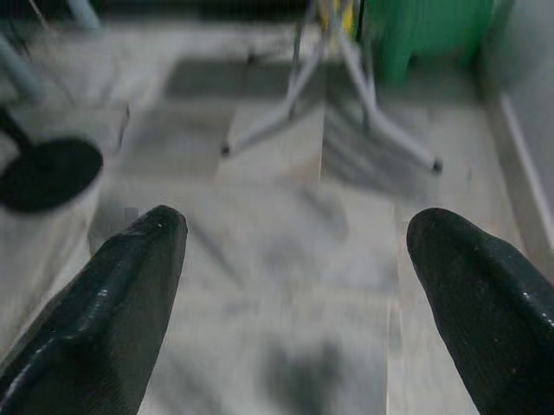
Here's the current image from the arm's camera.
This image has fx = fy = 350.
Q1. Which is farther away in this picture, the spot at pixel (488, 316) or the spot at pixel (370, 316)?
A1. the spot at pixel (370, 316)

Q2. Answer this for the image: the spot at pixel (151, 253) closer to the camera than the spot at pixel (285, 250)?
A2. yes

Q3. Checking: how far is the spot at pixel (194, 306) from my camera right now? Report lengths in millimetres.
A3. roughly 778 mm

Q4. How far is the spot at pixel (417, 371) from me, looking through this camera? Report lengths in millimetres.
A4. roughly 684 mm

Q5. Quick one: depth of the spot at pixel (160, 193)? Report lengths in millimetres.
A5. roughly 961 mm

